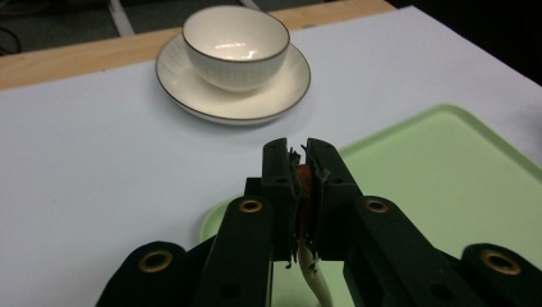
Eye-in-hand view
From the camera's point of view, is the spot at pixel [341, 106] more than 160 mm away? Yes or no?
yes

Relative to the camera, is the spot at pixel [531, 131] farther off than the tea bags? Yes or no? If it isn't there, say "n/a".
n/a

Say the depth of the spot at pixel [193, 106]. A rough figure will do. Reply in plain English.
Maybe 304 mm.

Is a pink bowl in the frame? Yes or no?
no

